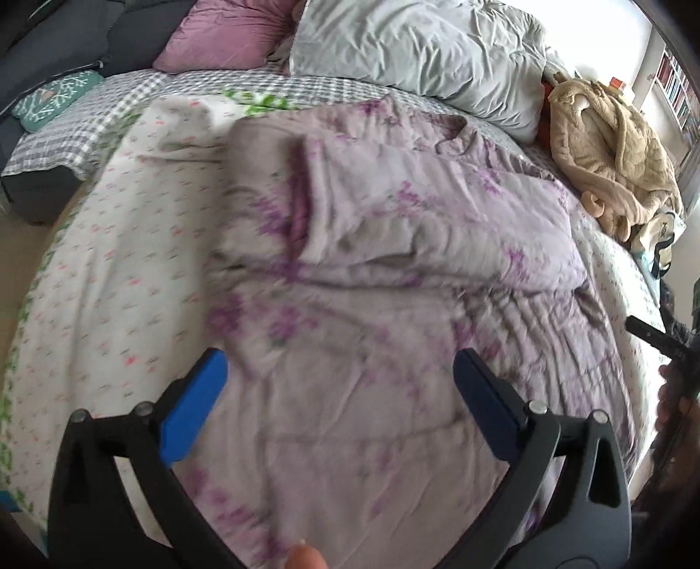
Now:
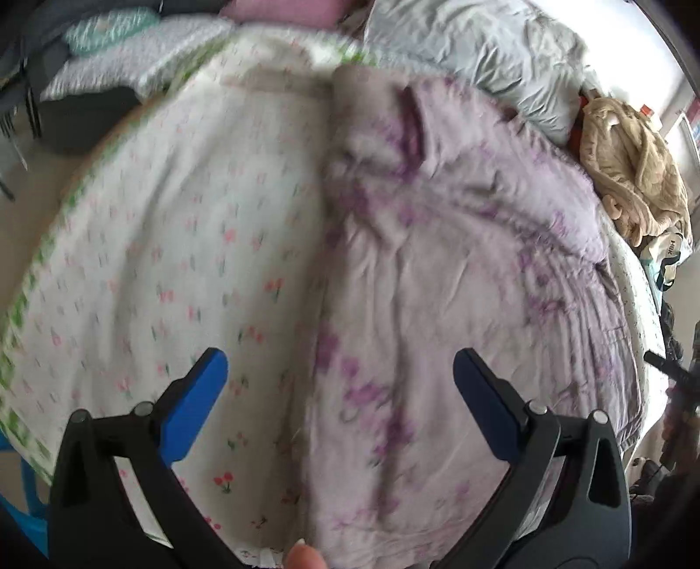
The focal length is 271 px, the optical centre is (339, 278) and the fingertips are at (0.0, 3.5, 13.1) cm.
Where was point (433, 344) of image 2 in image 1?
[307, 475]
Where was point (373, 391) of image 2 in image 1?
[245, 515]
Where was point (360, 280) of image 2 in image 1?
[221, 419]
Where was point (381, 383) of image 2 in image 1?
[251, 509]
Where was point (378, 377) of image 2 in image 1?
[247, 503]
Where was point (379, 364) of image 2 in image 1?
[247, 493]
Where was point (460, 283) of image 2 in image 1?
[350, 398]
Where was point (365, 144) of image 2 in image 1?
[240, 237]
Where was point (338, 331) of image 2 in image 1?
[206, 467]
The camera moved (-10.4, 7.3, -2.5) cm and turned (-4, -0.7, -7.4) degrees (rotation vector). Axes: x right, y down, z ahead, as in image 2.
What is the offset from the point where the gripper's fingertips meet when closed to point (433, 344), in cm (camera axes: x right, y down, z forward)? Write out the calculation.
Same point in image 1: (307, 475)
Lens distortion: too large to triangulate
Depth by eye ≈ 18.3 cm
Right of the camera ≈ 6.8 cm
Down from the camera ≈ 4.8 cm
From the fingertips = (right, down, depth) - fingertips = (6.8, 4.8, 18.3) - (0.0, 3.5, 13.1) = (6.8, 1.3, 5.2) cm
Between the fingers? no
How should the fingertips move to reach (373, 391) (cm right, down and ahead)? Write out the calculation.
Same point in image 1: (245, 515)
Lens distortion: too large to triangulate
Depth by eye ≈ 15.7 cm
Right of the camera ≈ 2.1 cm
Down from the camera ≈ 7.0 cm
From the fingertips = (right, down, depth) - fingertips = (2.1, 7.0, 15.7) - (0.0, 3.5, 13.1) = (2.1, 3.5, 2.6) cm
Between the fingers? no
